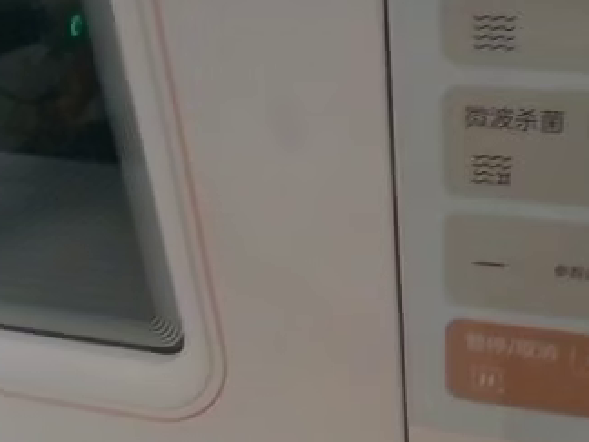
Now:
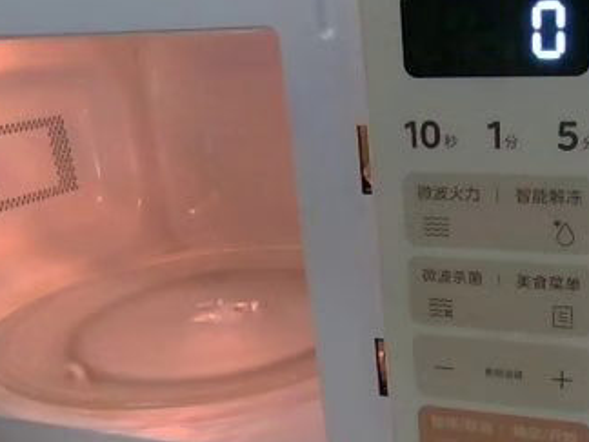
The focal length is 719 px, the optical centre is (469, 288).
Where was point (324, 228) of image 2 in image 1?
[303, 37]
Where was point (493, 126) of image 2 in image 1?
out of view
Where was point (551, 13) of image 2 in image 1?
out of view
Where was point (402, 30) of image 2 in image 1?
out of view
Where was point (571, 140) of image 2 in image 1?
out of view
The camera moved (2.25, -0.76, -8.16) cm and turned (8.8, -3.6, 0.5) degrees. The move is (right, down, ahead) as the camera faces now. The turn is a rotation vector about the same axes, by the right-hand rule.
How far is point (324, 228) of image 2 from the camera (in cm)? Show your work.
In image 1: (303, 37)
Lens distortion: small
Corrected for the turn = (303, 37) rotated by (-8.8, 3.6, -0.5) degrees = (354, 159)
Parallax in y = 159 − 228 = -69 px
Pixels from centre = 159 − 288 = -129 px
Depth = (focal length × move down − pixels from centre × move ahead) ÷ parallax = (719 × (-0.76) − (-129) × (-8.16)) ÷ (-69) = (-546.44 − 1052.64) ÷ (-69) = -1599.08 ÷ (-69) = 23.2 cm
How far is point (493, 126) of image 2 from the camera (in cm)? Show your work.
In image 1: out of view, so can't triangulate
Estimated depth ≈ 20.2 cm
